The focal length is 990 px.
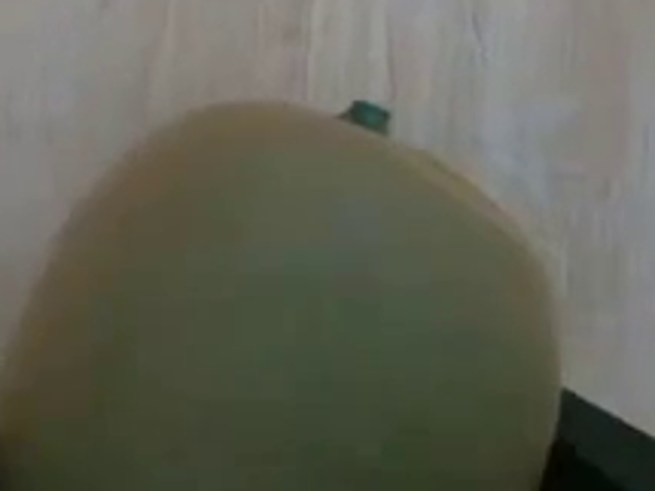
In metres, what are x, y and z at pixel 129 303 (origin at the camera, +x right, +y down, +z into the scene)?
(-0.016, 0.005, 0.078)

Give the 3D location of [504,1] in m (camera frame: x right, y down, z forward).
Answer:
(0.020, -0.028, 0.119)

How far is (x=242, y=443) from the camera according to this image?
0.258ft

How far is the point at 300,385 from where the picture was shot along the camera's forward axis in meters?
0.08

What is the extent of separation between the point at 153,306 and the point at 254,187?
1.3 centimetres

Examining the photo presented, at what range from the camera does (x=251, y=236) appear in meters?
0.08

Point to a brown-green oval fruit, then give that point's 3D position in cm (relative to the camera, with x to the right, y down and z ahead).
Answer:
(275, 422), at (-0.4, 1.4, 7.9)

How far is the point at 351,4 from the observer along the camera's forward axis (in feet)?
0.38

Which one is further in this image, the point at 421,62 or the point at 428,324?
the point at 421,62

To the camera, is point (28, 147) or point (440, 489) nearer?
point (440, 489)

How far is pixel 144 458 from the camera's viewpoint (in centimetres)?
7.7

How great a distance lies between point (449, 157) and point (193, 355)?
5.2 cm

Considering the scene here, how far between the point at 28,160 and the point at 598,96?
0.07 metres

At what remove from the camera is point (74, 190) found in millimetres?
114

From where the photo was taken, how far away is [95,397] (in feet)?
0.25

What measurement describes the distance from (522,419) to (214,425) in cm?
2.6

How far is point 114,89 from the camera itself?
0.11 metres
